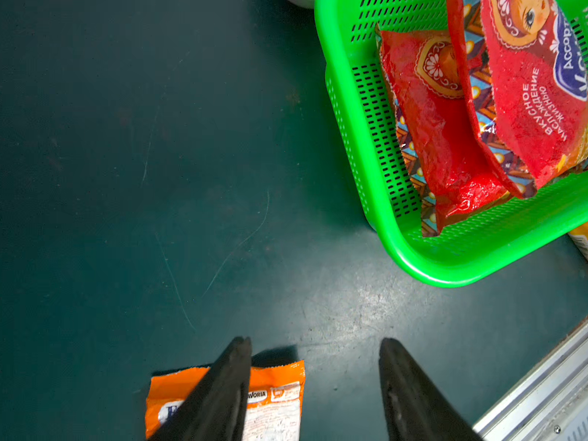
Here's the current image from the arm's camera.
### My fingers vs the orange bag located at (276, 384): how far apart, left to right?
3.7 centimeters to the left

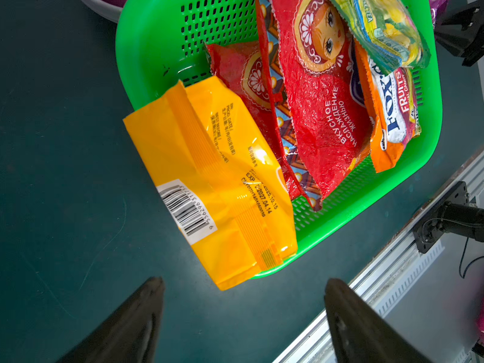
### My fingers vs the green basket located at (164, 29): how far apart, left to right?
7.2 centimeters to the left

